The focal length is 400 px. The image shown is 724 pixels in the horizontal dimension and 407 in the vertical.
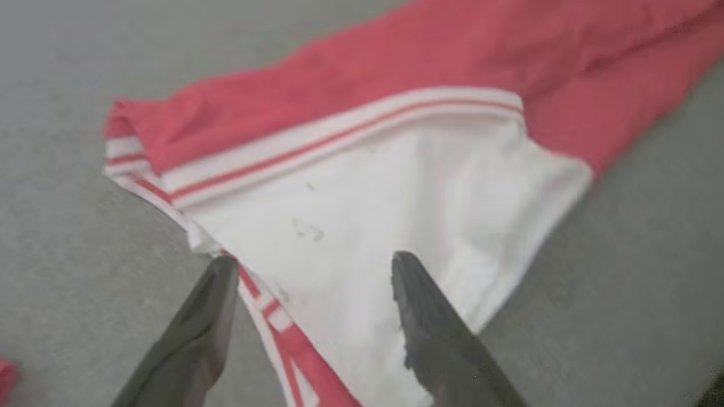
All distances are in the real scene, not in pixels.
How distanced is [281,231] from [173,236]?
0.168 ft

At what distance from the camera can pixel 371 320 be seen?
14.8 centimetres

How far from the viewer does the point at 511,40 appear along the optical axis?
21.0 centimetres

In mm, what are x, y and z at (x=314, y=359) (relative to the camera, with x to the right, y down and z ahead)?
(-18, 59, 147)

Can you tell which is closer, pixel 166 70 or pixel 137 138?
pixel 137 138

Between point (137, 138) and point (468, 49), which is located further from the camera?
point (468, 49)

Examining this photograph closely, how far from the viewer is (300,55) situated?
0.669ft

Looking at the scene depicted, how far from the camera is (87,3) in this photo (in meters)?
0.237

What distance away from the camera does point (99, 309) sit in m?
0.152

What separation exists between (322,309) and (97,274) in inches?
3.88

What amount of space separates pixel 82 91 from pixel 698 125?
334 millimetres

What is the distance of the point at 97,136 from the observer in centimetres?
18.9

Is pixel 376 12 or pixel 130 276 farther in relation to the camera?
pixel 376 12

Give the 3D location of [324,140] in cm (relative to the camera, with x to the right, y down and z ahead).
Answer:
(-1.7, -2.7, 17.6)

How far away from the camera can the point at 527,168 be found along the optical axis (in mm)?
171

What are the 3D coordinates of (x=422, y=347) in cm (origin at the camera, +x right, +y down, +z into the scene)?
(1.2, 2.9, 8.1)

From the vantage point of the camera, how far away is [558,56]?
218 mm

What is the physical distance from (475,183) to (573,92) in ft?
0.307

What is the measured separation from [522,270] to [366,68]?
0.384 feet

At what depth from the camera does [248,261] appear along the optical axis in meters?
0.154

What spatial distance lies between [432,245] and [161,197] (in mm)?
120
